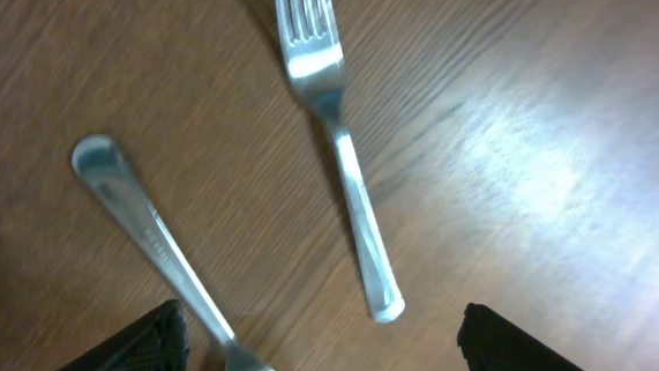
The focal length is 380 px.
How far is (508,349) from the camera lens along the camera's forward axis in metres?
0.07

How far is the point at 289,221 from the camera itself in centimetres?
19.0

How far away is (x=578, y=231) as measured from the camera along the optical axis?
0.806ft

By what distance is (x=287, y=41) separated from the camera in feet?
0.55

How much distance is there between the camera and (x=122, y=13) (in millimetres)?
151

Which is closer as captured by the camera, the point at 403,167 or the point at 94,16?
the point at 94,16

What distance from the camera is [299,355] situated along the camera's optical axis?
0.689 ft

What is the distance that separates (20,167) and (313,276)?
14.2 cm

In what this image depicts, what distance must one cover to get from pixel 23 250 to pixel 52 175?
37mm

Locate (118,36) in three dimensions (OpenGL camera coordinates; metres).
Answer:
(-0.088, 0.062, -0.153)

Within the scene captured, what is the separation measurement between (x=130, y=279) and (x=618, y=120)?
293mm

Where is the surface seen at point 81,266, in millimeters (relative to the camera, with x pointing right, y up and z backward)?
(-114, -37, -169)

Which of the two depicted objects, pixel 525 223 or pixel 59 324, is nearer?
pixel 59 324

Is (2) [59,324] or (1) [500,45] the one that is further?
(1) [500,45]

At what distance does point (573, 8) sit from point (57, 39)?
0.836 feet

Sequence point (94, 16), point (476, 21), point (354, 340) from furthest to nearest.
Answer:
point (354, 340)
point (476, 21)
point (94, 16)

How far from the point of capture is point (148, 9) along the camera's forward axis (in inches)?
6.04

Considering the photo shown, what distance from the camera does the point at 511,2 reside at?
197 millimetres

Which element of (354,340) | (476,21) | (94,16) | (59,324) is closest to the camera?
(94,16)

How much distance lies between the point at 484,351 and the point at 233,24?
0.507ft

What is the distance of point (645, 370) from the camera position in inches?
11.77

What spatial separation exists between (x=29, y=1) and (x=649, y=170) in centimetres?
35.2

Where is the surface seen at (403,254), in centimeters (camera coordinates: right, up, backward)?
(4.2, -3.9, -21.3)
